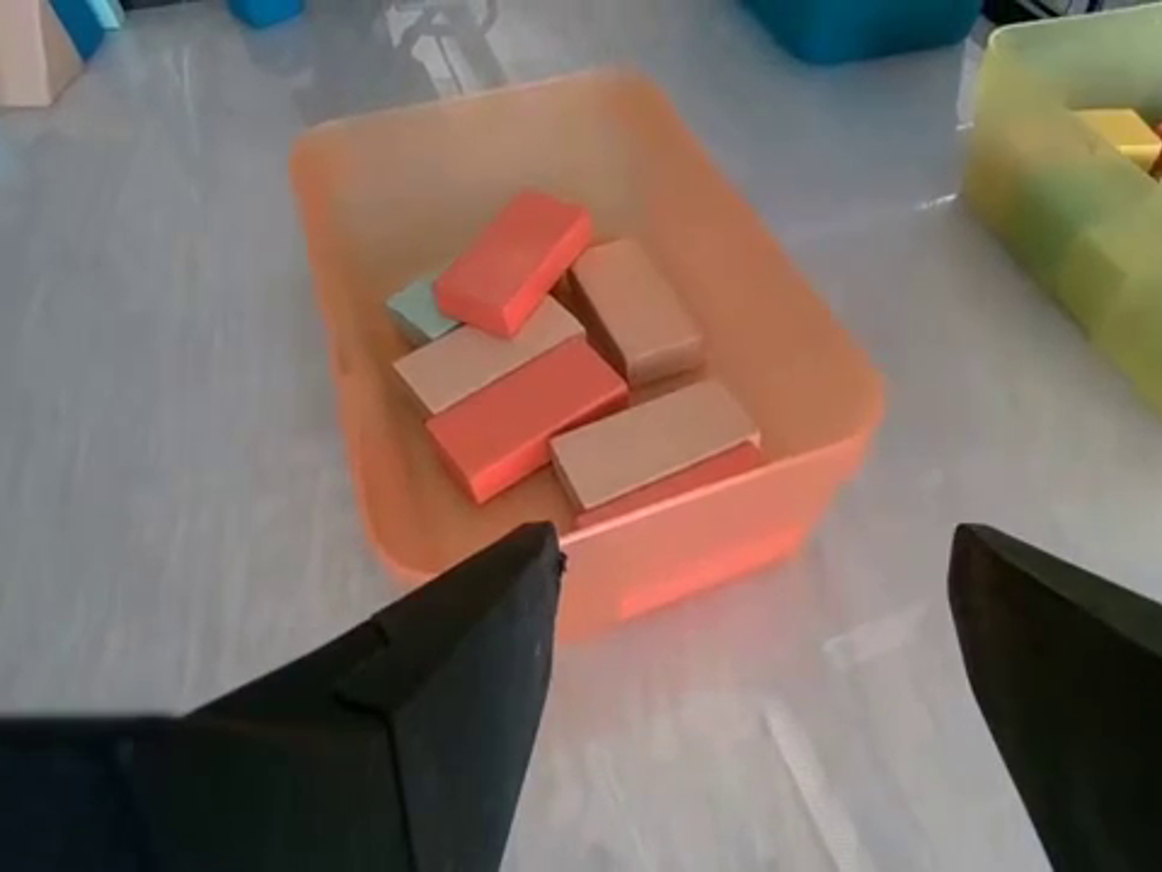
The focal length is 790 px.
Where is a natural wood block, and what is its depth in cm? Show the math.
Location: (468, 359)
Opposite edges: (411, 389), (566, 308)
Size in the image = sqrt((566 - 411)^2 + (389 - 308)^2) = 175 px
Real size ≈ 5.9 cm
Distance from the camera = focal length * real size / size in the image = 790 * 5.9 / 175 = 26.6 cm
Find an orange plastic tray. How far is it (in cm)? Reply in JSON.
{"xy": [410, 173], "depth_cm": 27.7}
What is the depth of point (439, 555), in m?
0.230
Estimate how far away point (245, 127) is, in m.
0.383
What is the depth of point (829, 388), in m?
0.215
